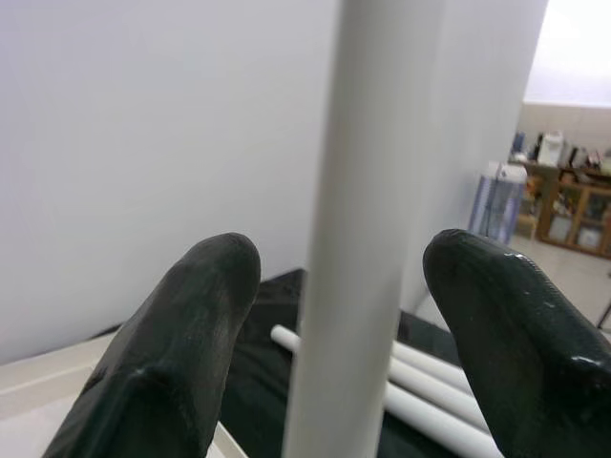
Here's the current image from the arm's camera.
Input: Please compute the straight-line distance between the spot at (409, 69) and the spot at (253, 251). Answer in inches. Just the number.
Output: 2.2
Input: Estimate, in the real 3D scene, the distance from the spot at (283, 341) to the spot at (389, 346). Answer in inches. Just the number.
Output: 20.4
Input: In this picture, how far from the camera is the spot at (510, 264) in inches? Just the number.
Output: 2.8
Input: Of the spot at (283, 341) and the spot at (473, 294), which one is farther from the camera?
Output: spot at (283, 341)
Input: From where this photo was taken, how far away is the spot at (409, 69) in inches? Just the number.
Output: 3.5
